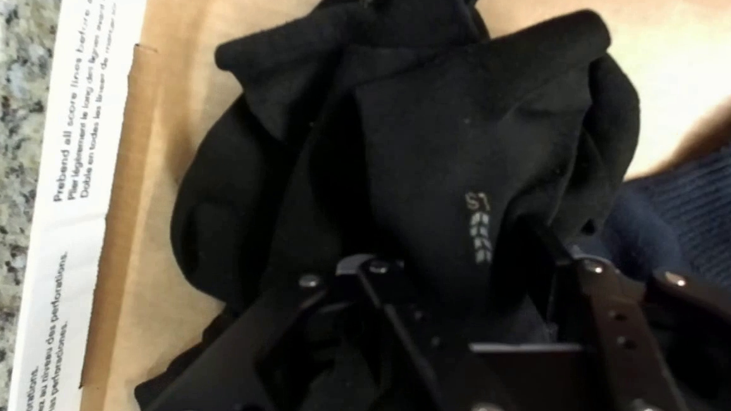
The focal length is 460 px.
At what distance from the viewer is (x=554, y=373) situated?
9.0cm

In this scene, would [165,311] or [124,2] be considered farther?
[165,311]

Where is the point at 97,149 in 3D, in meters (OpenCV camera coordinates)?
(-0.106, -0.022, 0.187)

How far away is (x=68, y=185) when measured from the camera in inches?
7.00

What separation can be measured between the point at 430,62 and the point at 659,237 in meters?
0.119

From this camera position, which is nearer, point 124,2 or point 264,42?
point 264,42

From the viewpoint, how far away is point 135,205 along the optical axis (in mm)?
204

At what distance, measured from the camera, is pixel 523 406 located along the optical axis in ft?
0.267

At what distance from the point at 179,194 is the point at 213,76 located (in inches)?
2.00

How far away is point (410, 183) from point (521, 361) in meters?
0.063

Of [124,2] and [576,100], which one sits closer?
[576,100]

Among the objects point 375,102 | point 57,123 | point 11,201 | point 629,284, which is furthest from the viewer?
point 11,201

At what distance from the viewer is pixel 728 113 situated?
184 millimetres

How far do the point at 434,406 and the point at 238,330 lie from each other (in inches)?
1.85

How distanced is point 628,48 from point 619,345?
14.1 centimetres

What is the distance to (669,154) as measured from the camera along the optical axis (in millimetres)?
187

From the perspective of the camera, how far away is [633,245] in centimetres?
18.3

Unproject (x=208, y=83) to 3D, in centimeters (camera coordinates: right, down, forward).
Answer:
(-6.5, -5.0, 19.3)

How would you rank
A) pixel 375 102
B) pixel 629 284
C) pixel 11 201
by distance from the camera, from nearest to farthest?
pixel 629 284
pixel 375 102
pixel 11 201

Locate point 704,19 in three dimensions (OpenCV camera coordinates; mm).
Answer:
(133, -73, 179)

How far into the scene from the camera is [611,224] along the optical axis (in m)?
0.184

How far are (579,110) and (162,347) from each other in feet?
0.650

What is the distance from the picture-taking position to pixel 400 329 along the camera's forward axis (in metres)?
0.093
